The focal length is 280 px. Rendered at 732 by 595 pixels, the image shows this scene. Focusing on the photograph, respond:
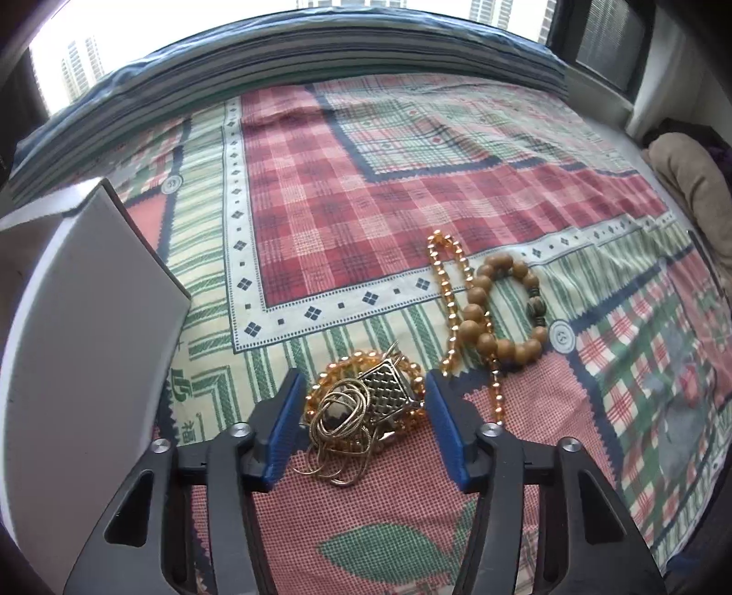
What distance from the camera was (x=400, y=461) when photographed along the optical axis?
0.12 metres

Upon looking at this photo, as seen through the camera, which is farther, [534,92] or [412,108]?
[534,92]

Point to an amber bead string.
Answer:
(446, 284)

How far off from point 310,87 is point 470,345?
37.8 cm

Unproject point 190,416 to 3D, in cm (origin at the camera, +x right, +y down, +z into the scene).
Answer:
(-9.3, 6.0, 12.2)

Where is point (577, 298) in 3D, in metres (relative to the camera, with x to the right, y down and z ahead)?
(0.156, -0.003, 0.163)

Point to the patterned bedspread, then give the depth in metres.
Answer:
[366,183], 0.209 metres

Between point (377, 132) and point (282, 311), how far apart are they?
21.4cm

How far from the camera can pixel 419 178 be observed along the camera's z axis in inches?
8.45

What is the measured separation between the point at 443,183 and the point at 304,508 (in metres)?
0.24

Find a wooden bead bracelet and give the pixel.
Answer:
(503, 311)

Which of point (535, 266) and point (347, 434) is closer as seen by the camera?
point (347, 434)

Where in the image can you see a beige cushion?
(696, 192)

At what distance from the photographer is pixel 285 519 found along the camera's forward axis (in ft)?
0.34

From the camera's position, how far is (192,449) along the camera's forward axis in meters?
0.07

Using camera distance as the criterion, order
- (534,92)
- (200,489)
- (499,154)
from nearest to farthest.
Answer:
(200,489)
(499,154)
(534,92)

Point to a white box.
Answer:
(83, 343)

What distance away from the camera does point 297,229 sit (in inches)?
7.24

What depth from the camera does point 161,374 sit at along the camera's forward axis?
0.418 ft

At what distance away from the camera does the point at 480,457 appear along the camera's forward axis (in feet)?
0.22

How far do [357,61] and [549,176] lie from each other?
1.053 ft

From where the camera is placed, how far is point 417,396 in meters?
0.13
